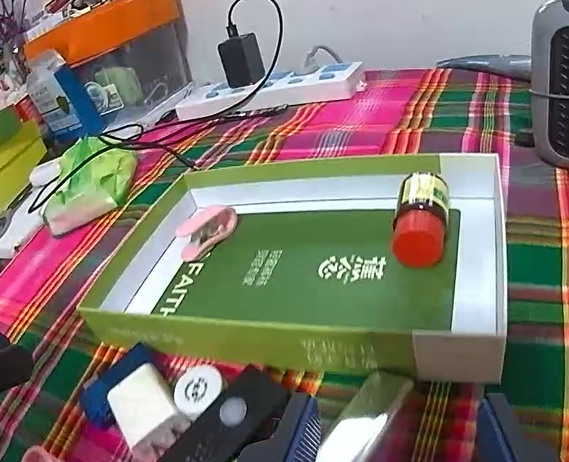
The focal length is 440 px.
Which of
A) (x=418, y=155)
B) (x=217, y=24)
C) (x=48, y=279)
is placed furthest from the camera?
(x=217, y=24)

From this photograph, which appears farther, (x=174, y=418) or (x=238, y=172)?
(x=238, y=172)

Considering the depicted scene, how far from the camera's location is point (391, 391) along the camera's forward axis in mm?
171

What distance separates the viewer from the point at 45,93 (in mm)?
670

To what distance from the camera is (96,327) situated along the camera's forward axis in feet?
0.828

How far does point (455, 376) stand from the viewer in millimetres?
170

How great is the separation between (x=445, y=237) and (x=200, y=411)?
16.8 centimetres

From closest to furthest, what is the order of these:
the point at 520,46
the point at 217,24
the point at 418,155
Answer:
the point at 418,155, the point at 520,46, the point at 217,24

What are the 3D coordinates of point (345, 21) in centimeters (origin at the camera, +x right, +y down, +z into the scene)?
(8.0, -34.4, 65.5)

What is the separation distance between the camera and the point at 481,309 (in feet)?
0.654

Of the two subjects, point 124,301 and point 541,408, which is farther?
point 124,301

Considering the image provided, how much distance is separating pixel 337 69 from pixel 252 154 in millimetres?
182

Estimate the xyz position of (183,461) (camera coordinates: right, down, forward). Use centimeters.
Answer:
(-4.7, 9.2, 16.2)

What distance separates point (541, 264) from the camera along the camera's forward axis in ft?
0.696

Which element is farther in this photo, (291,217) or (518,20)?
(518,20)

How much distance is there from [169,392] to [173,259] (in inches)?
5.07

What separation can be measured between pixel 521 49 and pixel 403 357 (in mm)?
590

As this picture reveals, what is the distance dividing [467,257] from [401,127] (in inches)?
7.81

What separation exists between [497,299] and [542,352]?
0.113ft

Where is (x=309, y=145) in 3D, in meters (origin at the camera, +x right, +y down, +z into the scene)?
(0.020, -0.079, 0.400)

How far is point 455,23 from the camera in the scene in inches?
22.92

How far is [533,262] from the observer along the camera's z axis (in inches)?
8.47

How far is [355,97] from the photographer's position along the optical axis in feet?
1.605
